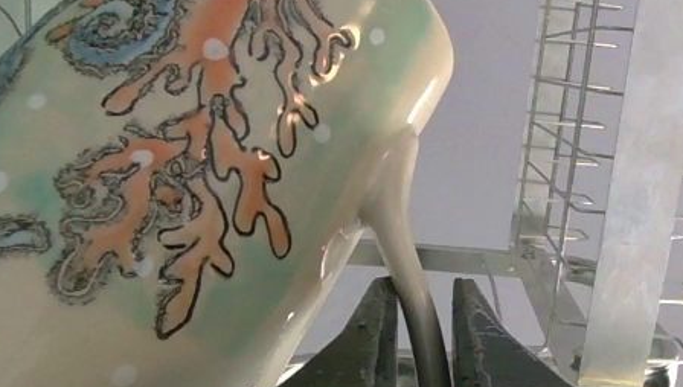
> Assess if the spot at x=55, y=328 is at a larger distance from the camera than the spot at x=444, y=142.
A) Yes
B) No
B)
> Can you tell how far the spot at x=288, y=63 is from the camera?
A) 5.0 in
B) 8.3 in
A)
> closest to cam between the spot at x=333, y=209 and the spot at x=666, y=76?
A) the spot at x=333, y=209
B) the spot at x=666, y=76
A)
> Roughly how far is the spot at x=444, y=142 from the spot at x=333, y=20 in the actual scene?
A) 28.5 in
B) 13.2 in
A)
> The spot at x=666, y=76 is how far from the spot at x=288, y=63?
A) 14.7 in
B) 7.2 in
B)
